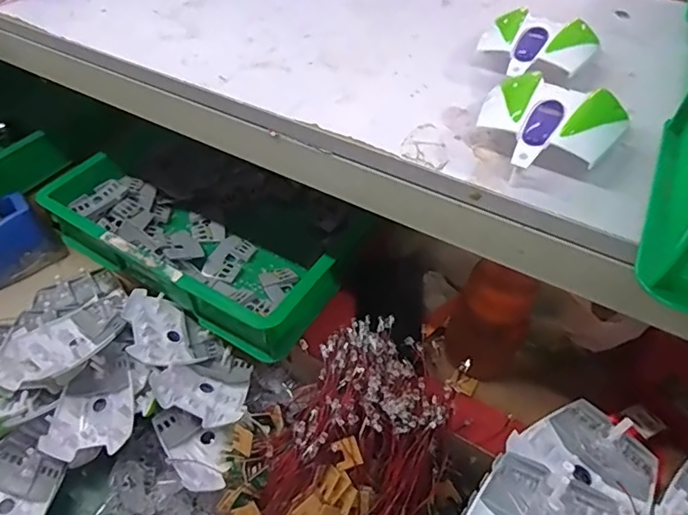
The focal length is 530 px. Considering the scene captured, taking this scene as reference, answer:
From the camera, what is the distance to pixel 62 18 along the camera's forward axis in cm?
52.3

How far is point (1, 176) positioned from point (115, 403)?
0.426 metres

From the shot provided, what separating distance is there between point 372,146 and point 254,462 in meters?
0.331

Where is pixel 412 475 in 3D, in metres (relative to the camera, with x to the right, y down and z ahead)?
(0.062, 0.201, 0.486)

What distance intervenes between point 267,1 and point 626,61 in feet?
1.148

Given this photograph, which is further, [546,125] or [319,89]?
[319,89]

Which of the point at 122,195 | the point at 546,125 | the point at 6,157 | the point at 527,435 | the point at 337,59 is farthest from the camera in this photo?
the point at 6,157

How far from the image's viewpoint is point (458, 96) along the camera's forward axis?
428mm

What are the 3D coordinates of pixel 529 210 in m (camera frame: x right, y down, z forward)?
(0.117, -0.030, 0.340)

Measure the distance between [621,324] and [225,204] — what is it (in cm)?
49.7

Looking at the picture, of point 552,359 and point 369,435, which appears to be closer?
point 369,435

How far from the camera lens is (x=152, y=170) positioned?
2.498 feet

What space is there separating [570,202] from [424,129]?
0.116m

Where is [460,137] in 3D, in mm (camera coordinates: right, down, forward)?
(84, -88, 387)

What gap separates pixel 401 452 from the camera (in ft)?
1.581

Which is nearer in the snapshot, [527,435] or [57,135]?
[527,435]

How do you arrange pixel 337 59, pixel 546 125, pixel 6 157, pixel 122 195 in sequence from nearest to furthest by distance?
pixel 546 125
pixel 337 59
pixel 122 195
pixel 6 157

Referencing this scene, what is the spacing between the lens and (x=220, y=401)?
566mm

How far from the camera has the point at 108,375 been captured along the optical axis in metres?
0.581

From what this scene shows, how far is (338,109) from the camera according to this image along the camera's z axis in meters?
0.408

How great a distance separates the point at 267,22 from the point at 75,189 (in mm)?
333

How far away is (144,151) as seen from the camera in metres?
0.787

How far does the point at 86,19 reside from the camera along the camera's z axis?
51.7 centimetres
